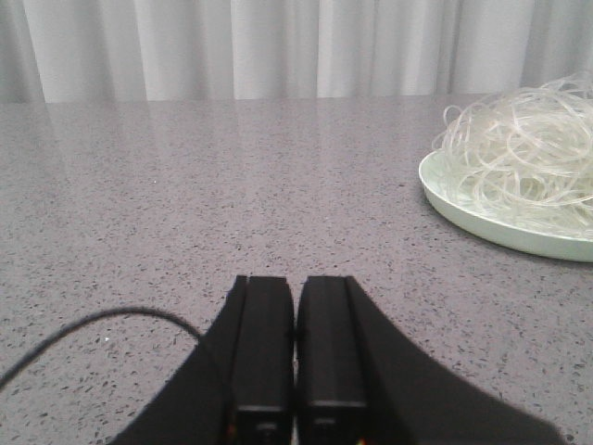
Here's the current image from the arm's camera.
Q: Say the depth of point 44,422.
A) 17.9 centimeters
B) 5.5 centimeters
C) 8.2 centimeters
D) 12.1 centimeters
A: A
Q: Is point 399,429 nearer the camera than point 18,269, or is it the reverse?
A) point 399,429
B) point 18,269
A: A
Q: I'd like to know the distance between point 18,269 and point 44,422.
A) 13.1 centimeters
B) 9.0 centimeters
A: A
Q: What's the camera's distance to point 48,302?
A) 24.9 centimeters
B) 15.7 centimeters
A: A
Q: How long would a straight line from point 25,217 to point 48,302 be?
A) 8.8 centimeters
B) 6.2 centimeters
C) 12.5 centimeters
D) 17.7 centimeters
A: C
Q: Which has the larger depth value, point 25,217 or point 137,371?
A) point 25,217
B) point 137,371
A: A
